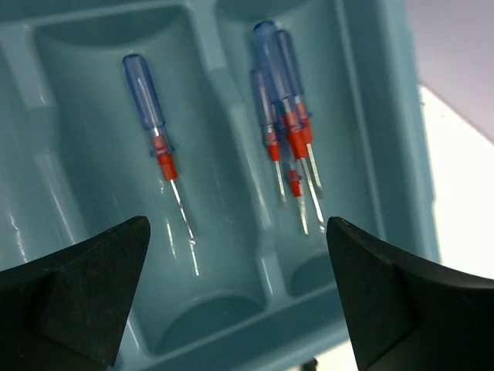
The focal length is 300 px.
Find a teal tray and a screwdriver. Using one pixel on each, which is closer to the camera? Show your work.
Teal tray: at (244, 299), depth ≈ 27.0 cm
Screwdriver: at (137, 73), depth ≈ 23.7 cm
Compare the depths: 23.7 < 27.0
Answer: screwdriver
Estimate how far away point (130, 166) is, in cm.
24.6
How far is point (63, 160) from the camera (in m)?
0.19
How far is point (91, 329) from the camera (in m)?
0.10
